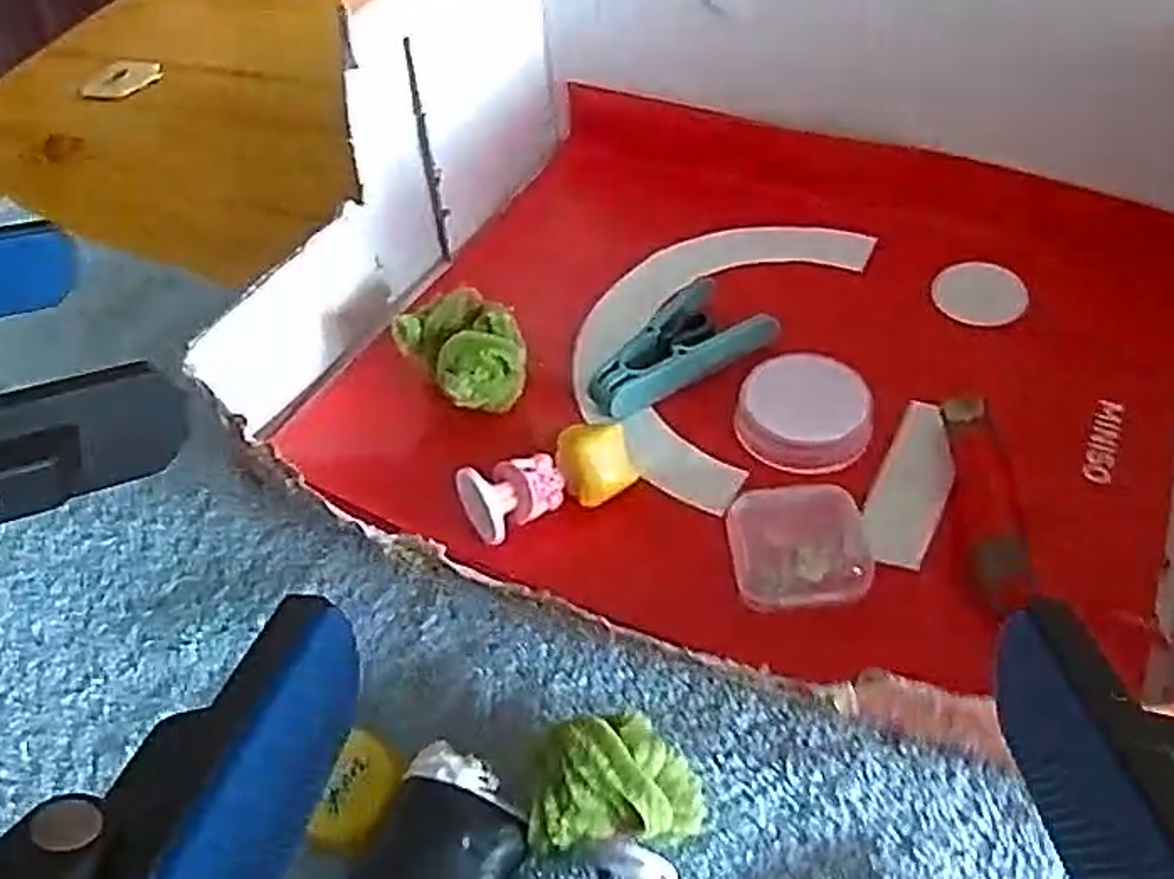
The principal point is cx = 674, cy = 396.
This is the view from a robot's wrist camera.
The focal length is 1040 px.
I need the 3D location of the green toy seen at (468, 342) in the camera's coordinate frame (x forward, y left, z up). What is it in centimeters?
(29.6, 5.8, 0.0)
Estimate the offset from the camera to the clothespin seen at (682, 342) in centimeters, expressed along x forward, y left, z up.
(31.5, -0.4, 0.0)
